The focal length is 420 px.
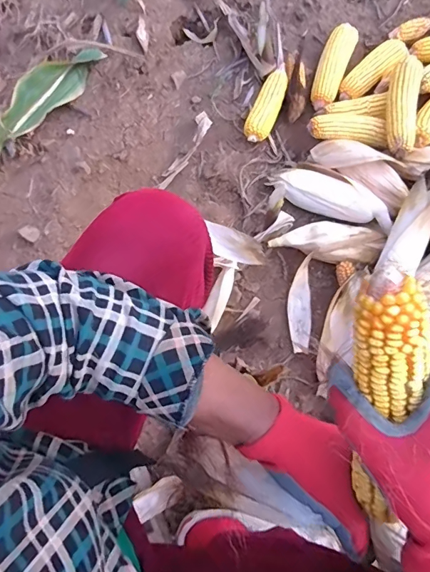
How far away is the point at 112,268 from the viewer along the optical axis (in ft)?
1.205

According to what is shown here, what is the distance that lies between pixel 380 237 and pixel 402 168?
0.150 metres

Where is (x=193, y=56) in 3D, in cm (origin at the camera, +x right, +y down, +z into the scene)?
(-5.0, -54.2, 93.0)

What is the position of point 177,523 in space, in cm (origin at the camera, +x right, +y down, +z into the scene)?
(-5.8, 37.3, 71.0)

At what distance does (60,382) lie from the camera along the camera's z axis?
30.5 centimetres

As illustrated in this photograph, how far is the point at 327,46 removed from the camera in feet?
2.772

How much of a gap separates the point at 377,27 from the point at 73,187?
0.780m

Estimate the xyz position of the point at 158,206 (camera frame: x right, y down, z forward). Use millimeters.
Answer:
(-51, -74, 374)

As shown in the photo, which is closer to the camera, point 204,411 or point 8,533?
point 8,533

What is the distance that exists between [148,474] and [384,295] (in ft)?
2.061

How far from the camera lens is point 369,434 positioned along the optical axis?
0.838 ft

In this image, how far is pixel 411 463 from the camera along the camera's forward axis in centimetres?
24.3

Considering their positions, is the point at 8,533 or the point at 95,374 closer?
the point at 8,533

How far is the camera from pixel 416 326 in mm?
239

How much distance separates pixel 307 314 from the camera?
0.772 metres

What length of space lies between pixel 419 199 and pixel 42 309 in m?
0.648

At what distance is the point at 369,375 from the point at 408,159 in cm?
65.2

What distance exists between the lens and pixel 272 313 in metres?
0.787

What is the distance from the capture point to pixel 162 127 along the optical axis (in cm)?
88.2

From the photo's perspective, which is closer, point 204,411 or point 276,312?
point 204,411

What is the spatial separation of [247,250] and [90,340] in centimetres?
46.6

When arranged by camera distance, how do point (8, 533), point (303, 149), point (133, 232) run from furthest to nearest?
point (303, 149), point (133, 232), point (8, 533)

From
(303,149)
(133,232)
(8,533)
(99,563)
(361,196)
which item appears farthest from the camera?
(303,149)
